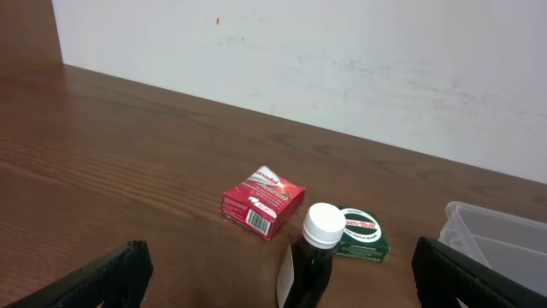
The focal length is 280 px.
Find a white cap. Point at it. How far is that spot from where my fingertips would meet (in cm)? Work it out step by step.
Where the fingertips would meet: pixel (273, 253), depth ≈ 9.5 cm
White cap: pixel (326, 219), depth ≈ 20.4 cm
Forward = object depth − fingertip depth = 20.4 − 9.5 = 10.9 cm
Right of the fingertips ≈ 3.8 cm
Down from the fingertips ≈ 1.4 cm
Total distance = √(forward² + right² + down²) = √(10.9² + 3.8² + 1.4²) = 11.6 cm
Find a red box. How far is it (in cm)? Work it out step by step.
Position in the image: (261, 202)
Opposite edges: (239, 184), (288, 216)
Span in pixels = √((288 − 239)² + (216 − 184)²) = 59 px
Actual span ≈ 7.1 cm
Distance from the camera = focal length × actual span / span in pixels = 280 × 7.1 / 59 = 33.7 cm
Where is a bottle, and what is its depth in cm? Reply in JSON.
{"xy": [306, 266], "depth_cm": 21.4}
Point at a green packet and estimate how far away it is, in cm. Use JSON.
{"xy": [363, 242], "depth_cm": 31.5}
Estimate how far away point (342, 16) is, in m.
0.506
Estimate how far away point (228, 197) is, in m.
0.324
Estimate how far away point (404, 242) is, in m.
0.366
